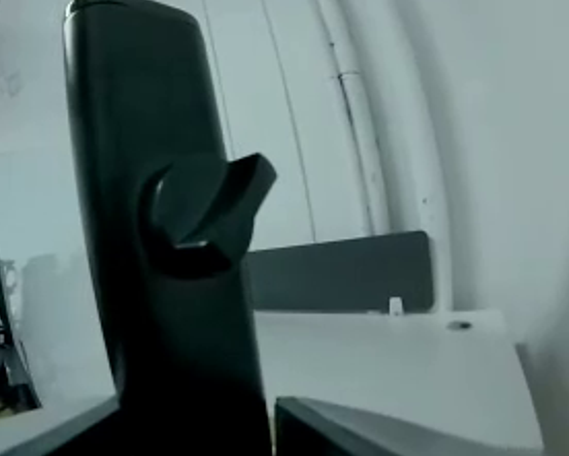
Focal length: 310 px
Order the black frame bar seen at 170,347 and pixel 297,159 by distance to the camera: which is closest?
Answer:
The black frame bar seen at 170,347.
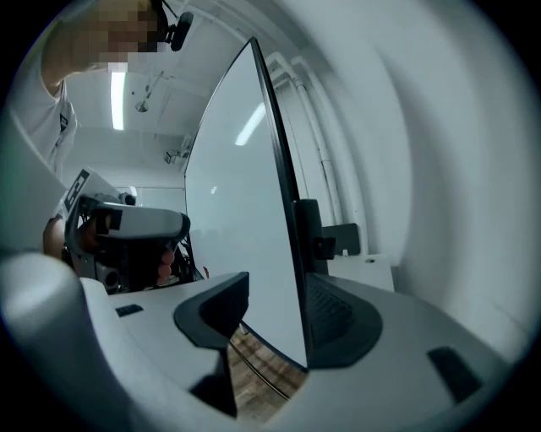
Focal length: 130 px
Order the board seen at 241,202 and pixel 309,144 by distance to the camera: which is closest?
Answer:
The board seen at 241,202.
